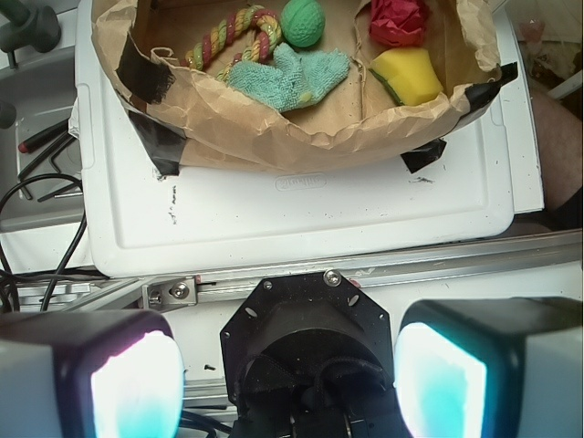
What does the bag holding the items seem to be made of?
It seems to be made of brown paper.
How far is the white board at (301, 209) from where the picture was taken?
About 29.9 centimetres
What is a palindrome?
A palindrome is a word or phrase that reads the same forwards and backwards.
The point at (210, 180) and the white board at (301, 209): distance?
About 9.6 centimetres
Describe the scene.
An open brown container patched with black tape sits on a white plastic surface, holding a few colourful items. Below it are a metal rail and a dark mechanical part, with two brightly glowing gripper fingers at the bottom corners. Cables and some tools lie in a grey tray on the left.
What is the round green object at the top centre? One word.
Ball
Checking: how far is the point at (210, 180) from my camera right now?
About 30.2 centimetres
